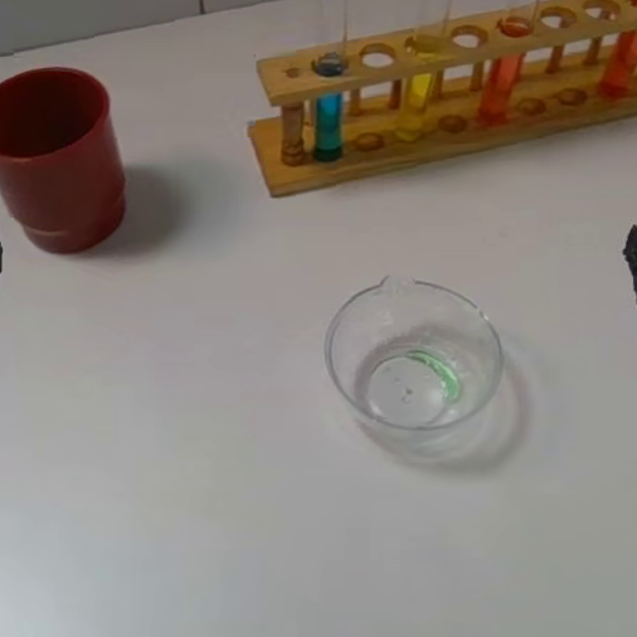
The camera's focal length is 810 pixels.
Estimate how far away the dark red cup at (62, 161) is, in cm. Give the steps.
Physical size ≈ 11.2 cm
Edge pixels: (19, 74), (102, 240)
Apparent size = √((102 - 19)² + (240 - 74)²) = 186 px
Distance from the camera = focal length × physical size / apparent size = 810 × 11.2 / 186 = 48.8 cm
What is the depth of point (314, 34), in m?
0.630
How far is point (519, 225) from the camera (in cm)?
50.2
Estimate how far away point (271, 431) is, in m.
0.429
